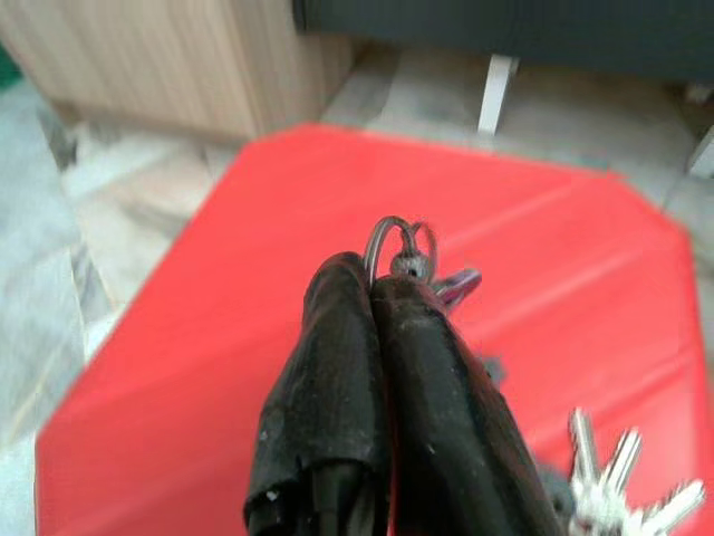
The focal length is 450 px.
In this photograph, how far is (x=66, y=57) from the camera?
855mm

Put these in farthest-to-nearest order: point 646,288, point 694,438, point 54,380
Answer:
point 54,380
point 646,288
point 694,438

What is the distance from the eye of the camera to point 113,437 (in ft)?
0.597

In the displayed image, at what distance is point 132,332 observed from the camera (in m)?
0.209

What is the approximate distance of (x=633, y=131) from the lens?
3.004 ft

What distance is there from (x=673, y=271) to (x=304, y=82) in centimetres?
81.1

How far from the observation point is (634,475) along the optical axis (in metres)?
0.159

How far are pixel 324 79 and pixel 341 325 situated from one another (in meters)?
0.983

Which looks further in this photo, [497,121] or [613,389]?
[497,121]

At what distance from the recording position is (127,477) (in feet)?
0.567

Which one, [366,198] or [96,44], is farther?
[96,44]

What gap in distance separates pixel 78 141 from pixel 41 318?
0.463 metres

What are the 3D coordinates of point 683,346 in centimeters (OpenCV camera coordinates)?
(13.7, 3.4, 18.8)

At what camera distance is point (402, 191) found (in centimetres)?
25.0

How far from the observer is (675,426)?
170 mm

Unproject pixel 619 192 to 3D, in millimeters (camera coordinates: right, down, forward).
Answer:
(141, -39, 242)

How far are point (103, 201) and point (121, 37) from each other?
31.3 cm

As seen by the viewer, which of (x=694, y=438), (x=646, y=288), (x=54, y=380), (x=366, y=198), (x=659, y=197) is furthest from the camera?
(x=659, y=197)

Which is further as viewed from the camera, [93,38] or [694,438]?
[93,38]

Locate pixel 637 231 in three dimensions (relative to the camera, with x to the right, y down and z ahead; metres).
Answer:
(0.141, -0.017, 0.226)

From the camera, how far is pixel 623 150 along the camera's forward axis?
2.920 feet

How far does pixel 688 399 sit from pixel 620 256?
0.071m

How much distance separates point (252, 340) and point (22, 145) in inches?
44.60
